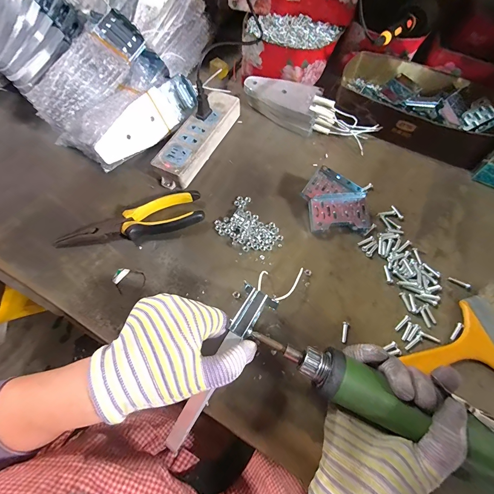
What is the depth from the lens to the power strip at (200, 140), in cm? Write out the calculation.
Opposite edges: (230, 94), (162, 185)
Real size across the view ≈ 17.7 cm
Apparent size = √((230 - 162)² + (185 - 94)²) = 114 px
Focal length ≈ 270 px
Distance = focal length · real size / apparent size = 270 · 17.7 / 114 = 41.9 cm
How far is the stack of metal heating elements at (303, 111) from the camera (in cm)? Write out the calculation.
Opposite edges: (245, 79), (377, 132)
Real size across the view ≈ 23.5 cm
Apparent size = √((377 - 245)² + (132 - 79)²) = 142 px
Distance = focal length · real size / apparent size = 270 · 23.5 / 142 = 44.7 cm
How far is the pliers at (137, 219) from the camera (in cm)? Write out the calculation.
Opposite edges: (58, 247), (199, 192)
Real size across the view ≈ 20.2 cm
Apparent size = √((199 - 58)² + (247 - 192)²) = 151 px
Distance = focal length · real size / apparent size = 270 · 20.2 / 151 = 36.1 cm
